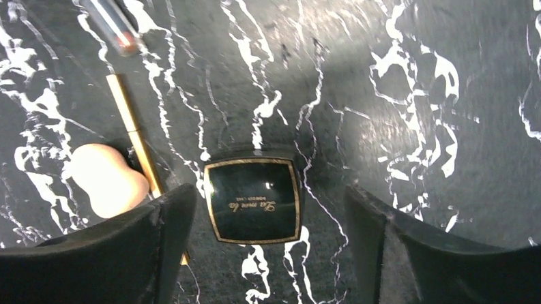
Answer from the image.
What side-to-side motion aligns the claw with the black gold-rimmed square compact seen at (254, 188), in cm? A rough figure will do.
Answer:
left by 1cm
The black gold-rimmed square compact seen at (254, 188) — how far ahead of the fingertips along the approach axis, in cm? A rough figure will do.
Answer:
3cm
